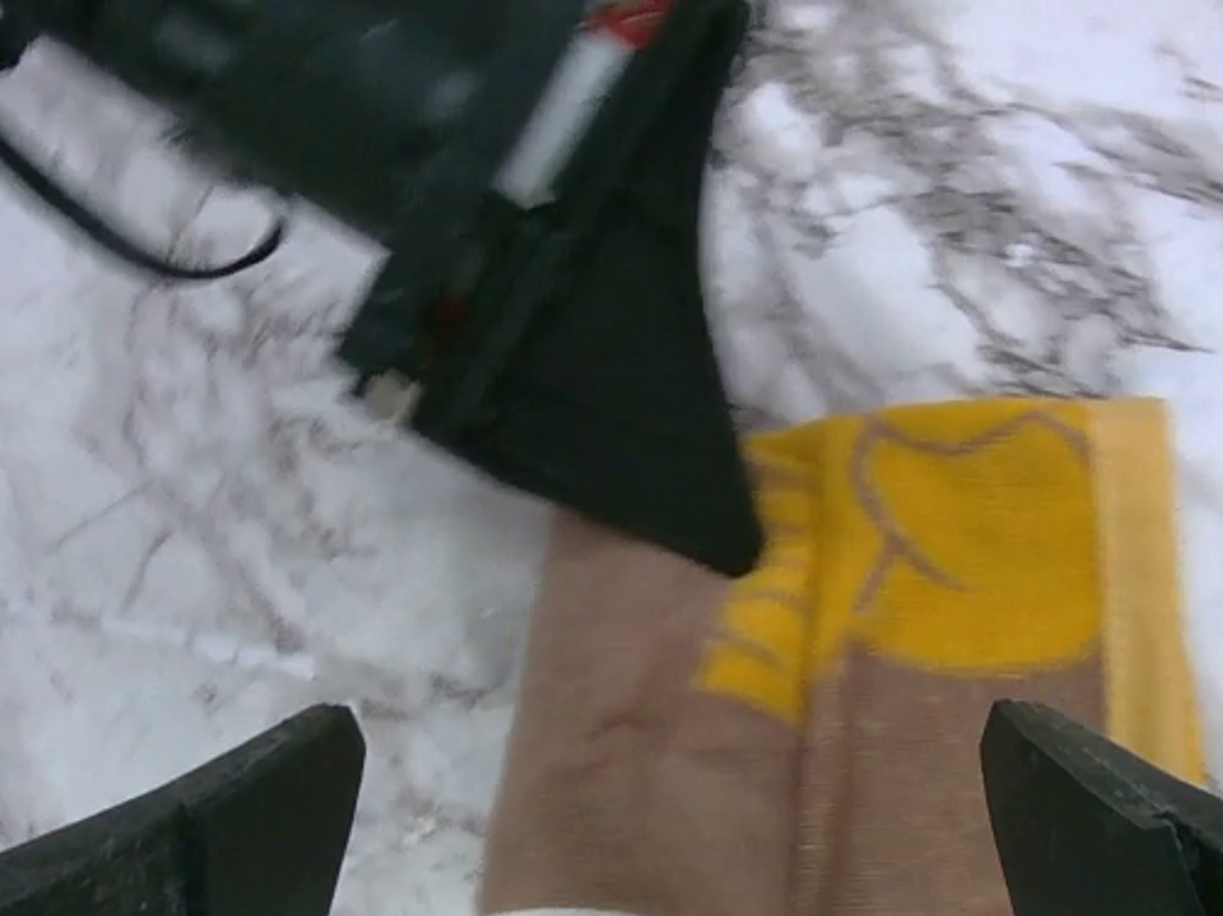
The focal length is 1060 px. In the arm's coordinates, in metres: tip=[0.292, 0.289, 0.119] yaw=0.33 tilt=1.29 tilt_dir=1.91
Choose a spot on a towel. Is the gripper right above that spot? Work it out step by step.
Towel: at (745, 865)
Going straight down, the gripper lands at: (696, 814)
Offset right in the image: about 0.009 m
Offset up in the image: about -0.008 m
Image right, in the arm's axes = (cos(yaw), sin(yaw)) = (cos(0.33), sin(0.33)) = (0.946, 0.324)
Image up, in the arm's axes = (-sin(yaw), cos(yaw)) = (-0.324, 0.946)
Move = offset right * image right + offset up * image up = 0.009 * (0.946, 0.324) + (-0.008) * (-0.324, 0.946) = (0.011, -0.005) m
Target = tip + move = (0.292, 0.289) + (0.011, -0.005) = (0.303, 0.284) m
Distance to move = sqrt(0.011^2 + (-0.005)^2) = 0.012 m
Lined up (within 0.02 m)? 0.012 < 0.02, so yes
